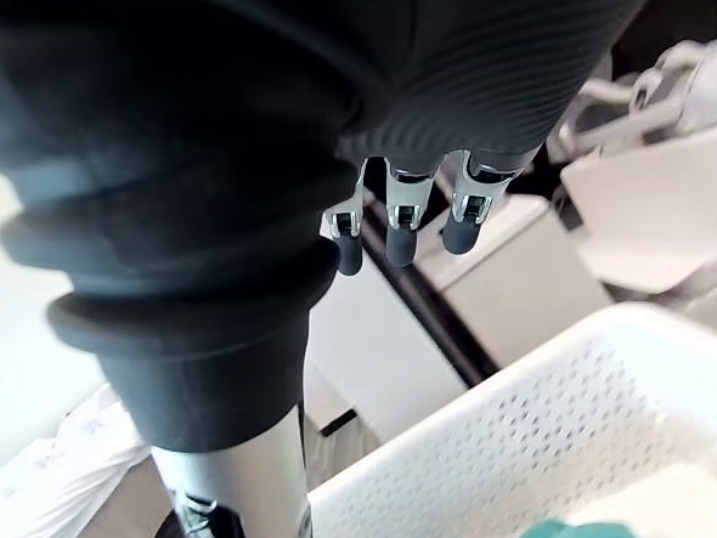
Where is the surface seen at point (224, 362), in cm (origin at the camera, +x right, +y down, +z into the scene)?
(-2.3, 1.6, 6.1)

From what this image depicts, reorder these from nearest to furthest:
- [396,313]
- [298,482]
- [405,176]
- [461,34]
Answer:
[461,34] < [298,482] < [405,176] < [396,313]

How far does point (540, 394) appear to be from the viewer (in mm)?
283

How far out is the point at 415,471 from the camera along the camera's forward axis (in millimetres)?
300

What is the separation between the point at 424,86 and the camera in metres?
0.065

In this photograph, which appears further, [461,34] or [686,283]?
[686,283]

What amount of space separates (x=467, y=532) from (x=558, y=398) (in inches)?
5.40

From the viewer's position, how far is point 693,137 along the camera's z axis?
48.3 centimetres

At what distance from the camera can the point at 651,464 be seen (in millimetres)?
280

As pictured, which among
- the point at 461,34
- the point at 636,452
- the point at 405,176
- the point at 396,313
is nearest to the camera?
the point at 461,34

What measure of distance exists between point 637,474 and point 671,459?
0.027 m

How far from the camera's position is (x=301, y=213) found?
0.199 ft

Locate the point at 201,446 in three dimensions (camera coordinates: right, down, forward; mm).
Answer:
(-30, 33, 68)

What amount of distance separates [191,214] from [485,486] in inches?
13.08

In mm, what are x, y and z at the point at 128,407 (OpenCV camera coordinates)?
(-43, 26, 67)

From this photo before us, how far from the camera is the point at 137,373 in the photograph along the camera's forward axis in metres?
0.060

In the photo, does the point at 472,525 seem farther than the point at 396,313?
No

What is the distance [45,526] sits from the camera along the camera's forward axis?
112.0 cm

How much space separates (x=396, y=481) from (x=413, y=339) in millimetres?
212

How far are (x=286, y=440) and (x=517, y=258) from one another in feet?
1.558

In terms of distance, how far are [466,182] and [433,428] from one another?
22.9cm

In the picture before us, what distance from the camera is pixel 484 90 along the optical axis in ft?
0.224
